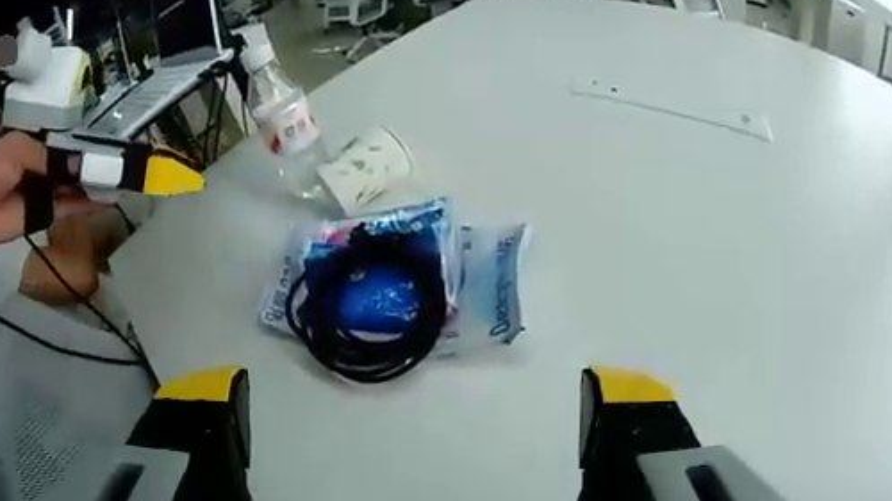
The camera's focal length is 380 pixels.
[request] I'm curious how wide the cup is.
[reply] 5.6 cm
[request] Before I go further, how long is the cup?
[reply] 8.1 cm
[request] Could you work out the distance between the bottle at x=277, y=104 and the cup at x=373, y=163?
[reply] 11.0 cm
